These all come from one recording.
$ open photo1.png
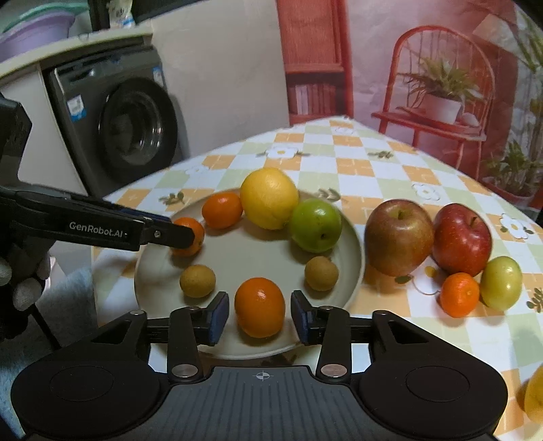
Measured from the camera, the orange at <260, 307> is 13 cm away.
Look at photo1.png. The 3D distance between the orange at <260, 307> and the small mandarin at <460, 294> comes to 16 cm.
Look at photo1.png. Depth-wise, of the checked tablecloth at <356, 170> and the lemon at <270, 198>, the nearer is the lemon.
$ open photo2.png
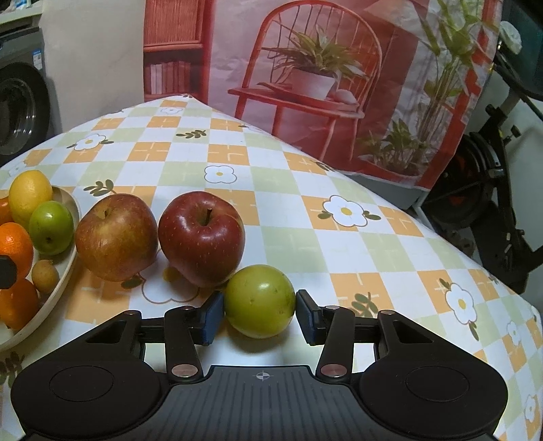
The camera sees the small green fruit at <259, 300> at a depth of 13 cm.
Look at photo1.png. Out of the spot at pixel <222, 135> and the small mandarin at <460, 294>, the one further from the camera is the spot at pixel <222, 135>.
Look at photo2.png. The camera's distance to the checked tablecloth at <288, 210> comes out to 27 cm.
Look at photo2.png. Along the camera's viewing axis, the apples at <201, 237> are 16 cm out.
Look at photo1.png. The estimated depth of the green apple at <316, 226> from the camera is 20 cm.
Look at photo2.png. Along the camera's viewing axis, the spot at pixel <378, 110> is 74 cm out.
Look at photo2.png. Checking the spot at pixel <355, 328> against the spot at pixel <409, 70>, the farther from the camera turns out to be the spot at pixel <409, 70>.
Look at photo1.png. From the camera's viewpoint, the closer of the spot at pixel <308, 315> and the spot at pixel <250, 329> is the spot at pixel <308, 315>.
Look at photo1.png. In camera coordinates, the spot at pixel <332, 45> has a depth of 57 cm.
